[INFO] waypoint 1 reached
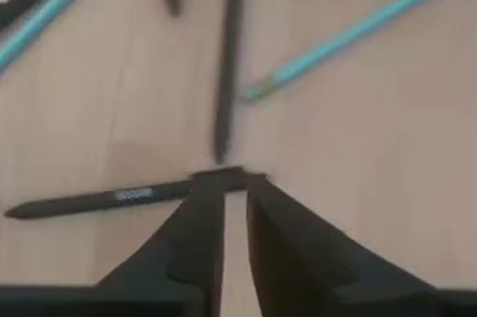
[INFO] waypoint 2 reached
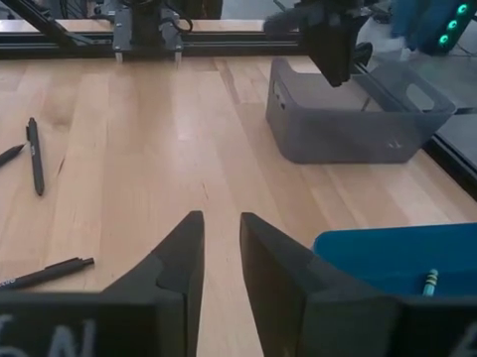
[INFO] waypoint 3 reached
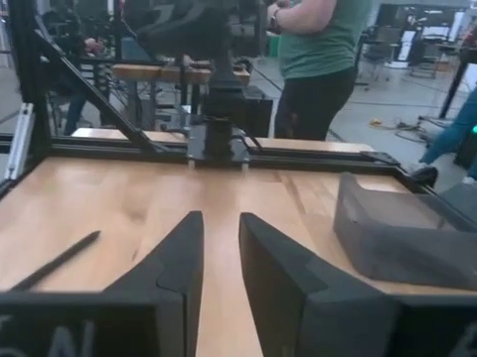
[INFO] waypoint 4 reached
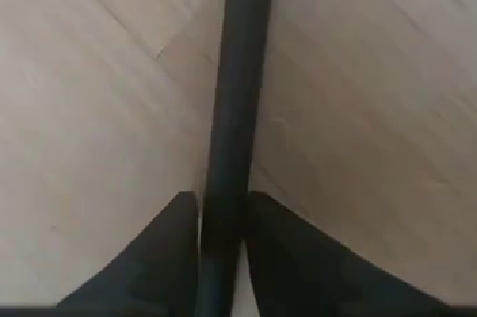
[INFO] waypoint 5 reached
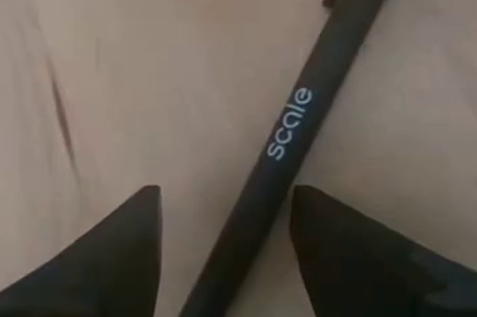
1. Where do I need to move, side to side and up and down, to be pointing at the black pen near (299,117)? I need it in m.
right: 0.013 m, then up: 0.026 m
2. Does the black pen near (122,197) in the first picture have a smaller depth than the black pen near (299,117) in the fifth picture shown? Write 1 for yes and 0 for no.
0
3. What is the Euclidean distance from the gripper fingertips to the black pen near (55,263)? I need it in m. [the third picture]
0.331 m
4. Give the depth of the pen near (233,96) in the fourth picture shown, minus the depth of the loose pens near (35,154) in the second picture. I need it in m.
-0.305 m
